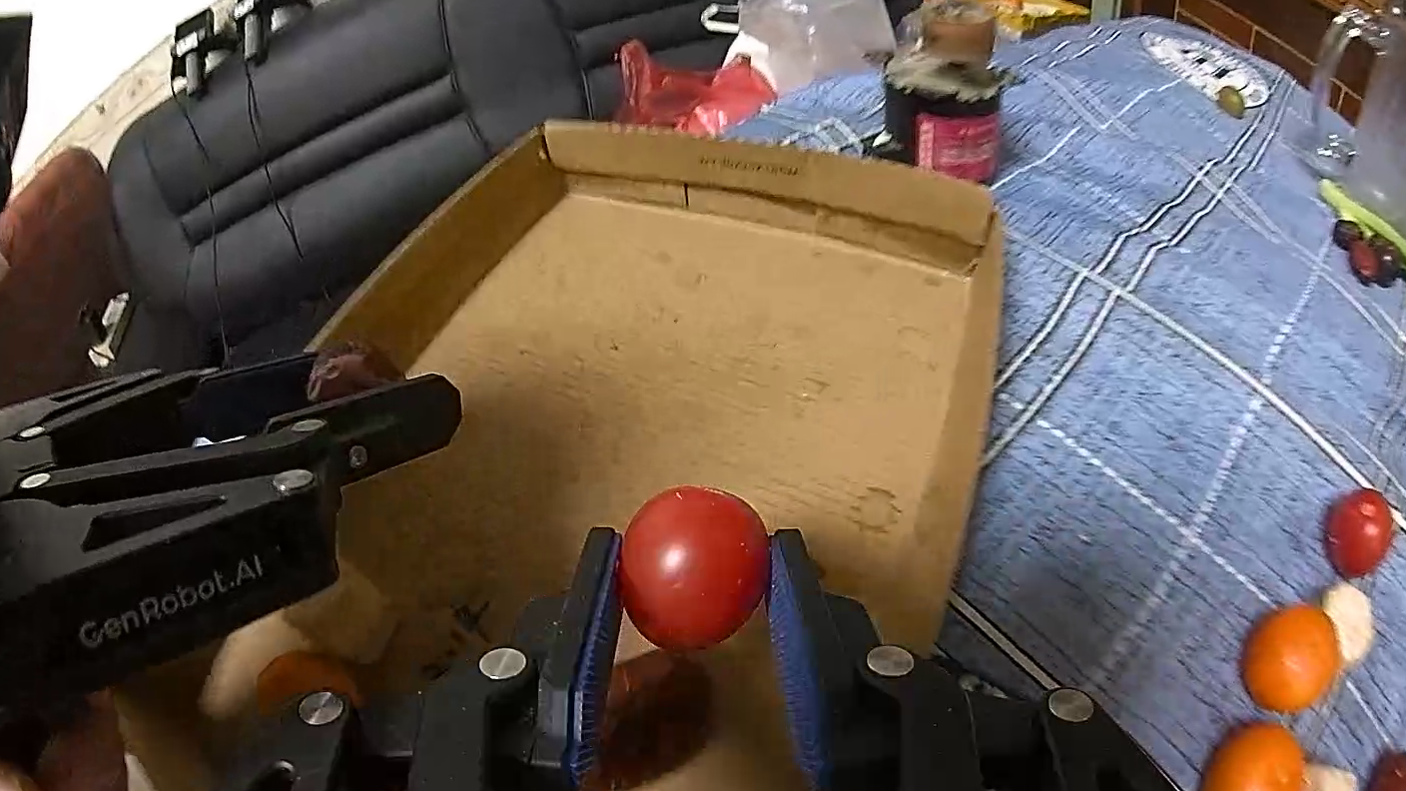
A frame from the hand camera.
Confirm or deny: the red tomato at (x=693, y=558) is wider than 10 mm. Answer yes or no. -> Yes
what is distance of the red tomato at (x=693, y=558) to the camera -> About 106 mm
